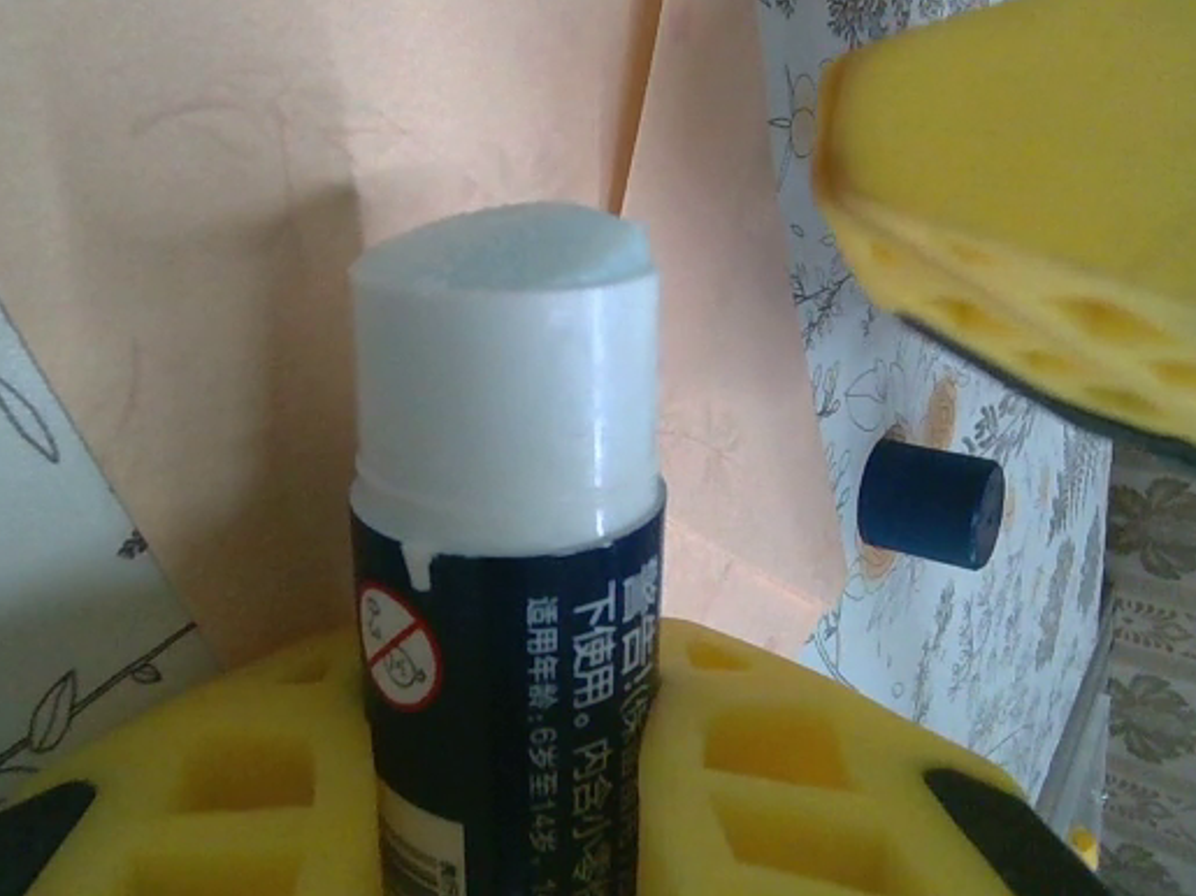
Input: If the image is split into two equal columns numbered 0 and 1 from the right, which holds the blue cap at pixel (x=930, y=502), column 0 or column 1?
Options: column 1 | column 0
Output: column 0
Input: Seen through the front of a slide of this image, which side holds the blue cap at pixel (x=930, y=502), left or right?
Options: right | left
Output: right
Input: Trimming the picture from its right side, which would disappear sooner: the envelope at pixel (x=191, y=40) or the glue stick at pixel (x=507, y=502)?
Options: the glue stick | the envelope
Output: the glue stick
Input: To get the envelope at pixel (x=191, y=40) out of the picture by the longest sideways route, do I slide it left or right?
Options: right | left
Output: right
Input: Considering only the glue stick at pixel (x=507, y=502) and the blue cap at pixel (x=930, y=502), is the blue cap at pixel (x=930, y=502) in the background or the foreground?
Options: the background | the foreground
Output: the background
